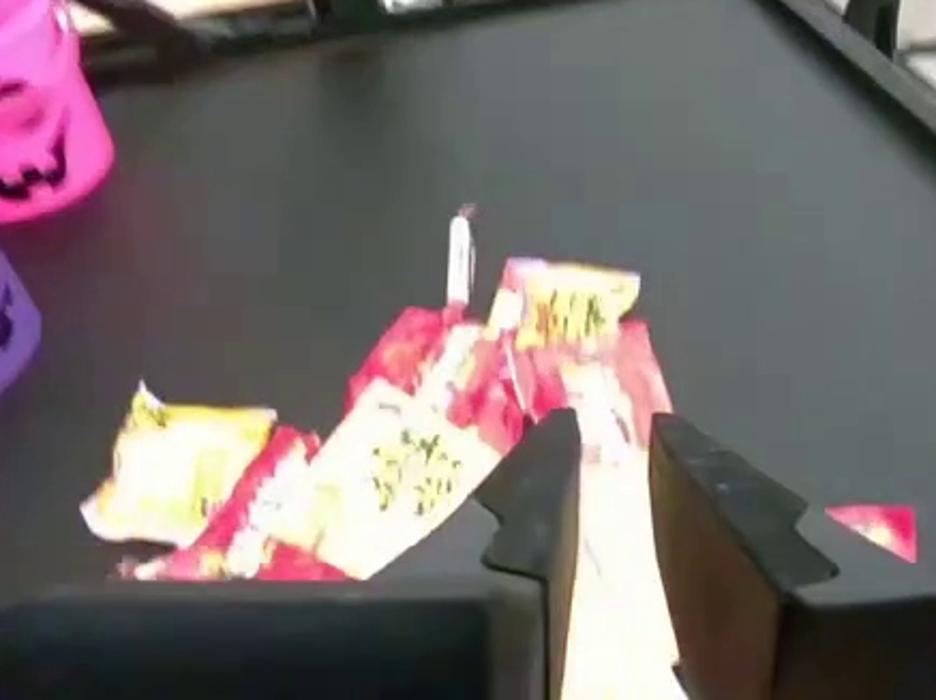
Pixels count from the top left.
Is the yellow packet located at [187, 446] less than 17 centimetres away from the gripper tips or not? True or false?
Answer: false
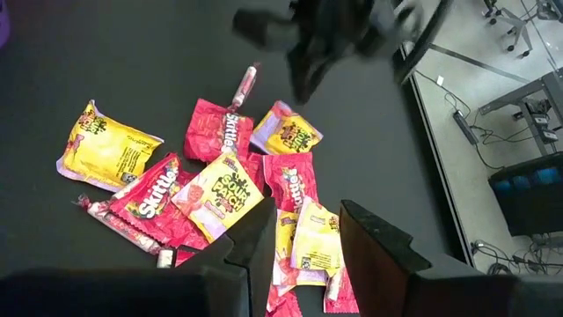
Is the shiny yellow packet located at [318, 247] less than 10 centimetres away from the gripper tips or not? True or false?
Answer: false
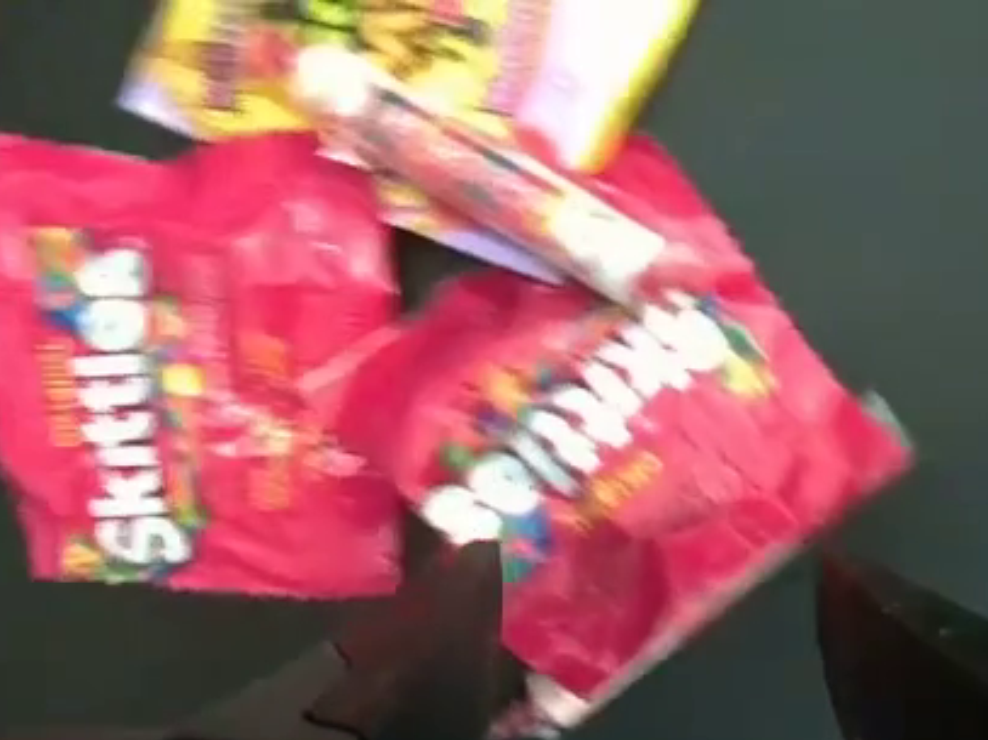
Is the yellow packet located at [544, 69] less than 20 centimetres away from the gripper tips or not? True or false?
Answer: true
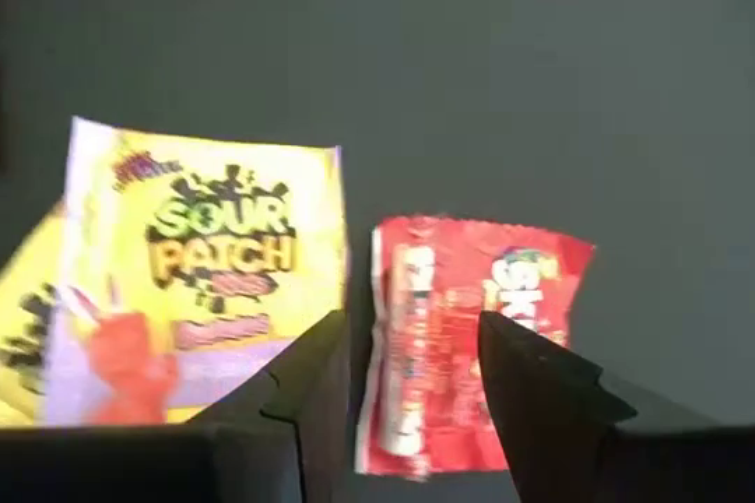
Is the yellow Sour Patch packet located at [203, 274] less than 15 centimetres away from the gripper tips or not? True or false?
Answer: true
